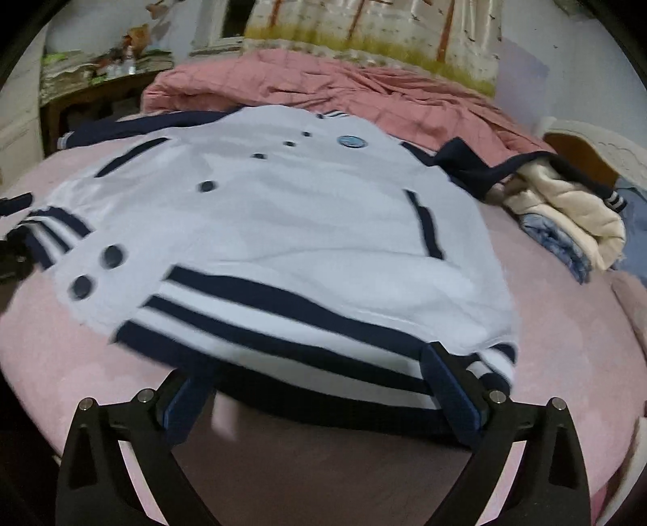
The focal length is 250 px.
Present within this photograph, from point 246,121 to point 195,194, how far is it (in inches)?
14.96

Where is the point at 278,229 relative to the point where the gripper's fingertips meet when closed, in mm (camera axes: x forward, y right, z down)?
(46, -33, -68)

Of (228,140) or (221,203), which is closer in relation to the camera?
(221,203)

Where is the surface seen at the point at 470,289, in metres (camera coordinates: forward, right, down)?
(0.164, 0.112, 0.012)

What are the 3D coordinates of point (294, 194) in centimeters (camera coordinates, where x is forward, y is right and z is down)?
(22.0, -2.6, -7.2)

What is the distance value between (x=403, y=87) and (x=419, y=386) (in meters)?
0.974

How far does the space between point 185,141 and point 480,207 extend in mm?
506

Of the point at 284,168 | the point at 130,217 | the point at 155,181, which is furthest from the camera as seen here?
the point at 284,168

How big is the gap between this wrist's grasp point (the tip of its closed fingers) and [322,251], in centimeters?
5.8

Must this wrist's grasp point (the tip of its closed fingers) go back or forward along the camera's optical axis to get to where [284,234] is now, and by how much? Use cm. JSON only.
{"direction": "forward", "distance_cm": 4.3}

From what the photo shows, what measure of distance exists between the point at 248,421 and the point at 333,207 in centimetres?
18.0

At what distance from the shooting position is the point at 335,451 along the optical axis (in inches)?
3.41

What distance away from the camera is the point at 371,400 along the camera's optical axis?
0.320 ft

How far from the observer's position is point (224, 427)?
0.281ft

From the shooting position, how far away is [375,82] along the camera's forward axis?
0.716 meters

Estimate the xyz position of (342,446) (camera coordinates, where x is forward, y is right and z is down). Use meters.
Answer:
(0.089, 0.009, 0.075)

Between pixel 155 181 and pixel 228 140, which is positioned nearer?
pixel 155 181

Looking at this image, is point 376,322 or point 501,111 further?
point 501,111

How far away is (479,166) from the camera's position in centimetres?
44.1

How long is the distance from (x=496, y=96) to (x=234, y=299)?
155.7 centimetres

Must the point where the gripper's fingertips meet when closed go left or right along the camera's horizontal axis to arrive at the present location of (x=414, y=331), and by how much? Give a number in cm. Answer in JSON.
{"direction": "right", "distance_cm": 4.8}

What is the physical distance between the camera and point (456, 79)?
0.829 metres

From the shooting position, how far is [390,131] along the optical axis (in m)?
0.593

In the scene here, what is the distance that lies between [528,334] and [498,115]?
934mm

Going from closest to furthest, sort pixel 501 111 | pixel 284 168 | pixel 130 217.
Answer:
pixel 130 217
pixel 284 168
pixel 501 111

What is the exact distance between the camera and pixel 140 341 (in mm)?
92

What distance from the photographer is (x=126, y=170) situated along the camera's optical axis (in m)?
0.231
